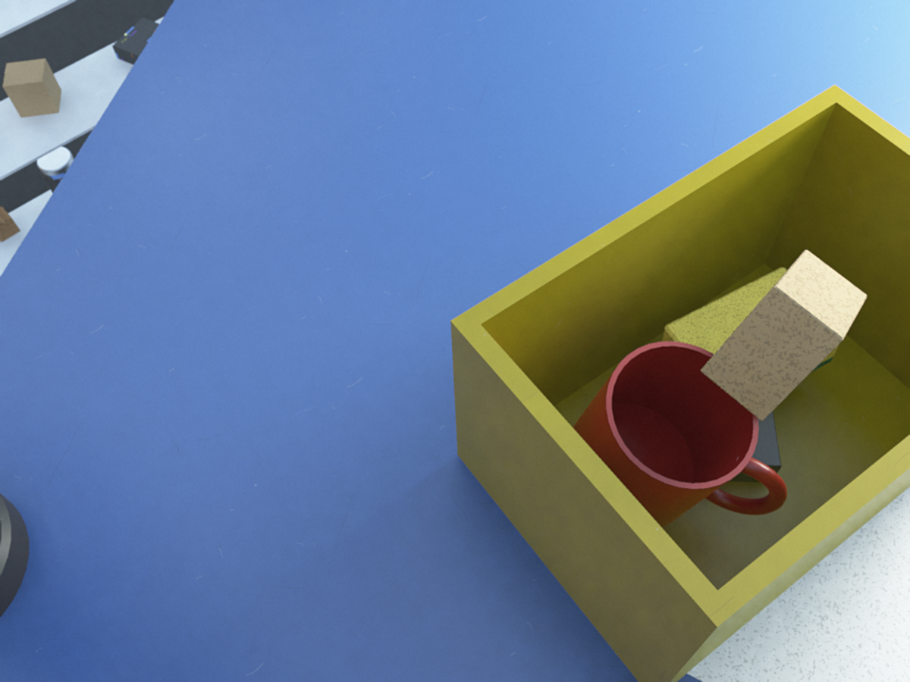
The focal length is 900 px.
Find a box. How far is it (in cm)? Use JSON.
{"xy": [786, 335], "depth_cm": 46.2}
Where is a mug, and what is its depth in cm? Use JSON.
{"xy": [676, 434], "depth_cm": 58.7}
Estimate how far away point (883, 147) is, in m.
0.548
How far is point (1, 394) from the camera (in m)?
0.659
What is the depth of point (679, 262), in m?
0.590
